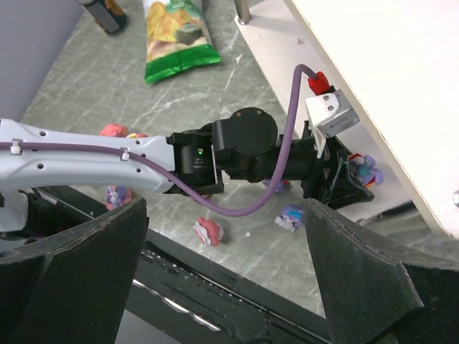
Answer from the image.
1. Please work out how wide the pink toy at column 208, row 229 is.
5.5 cm
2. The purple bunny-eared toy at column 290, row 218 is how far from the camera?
47.4 cm
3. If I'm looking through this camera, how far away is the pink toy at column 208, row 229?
49.1 cm
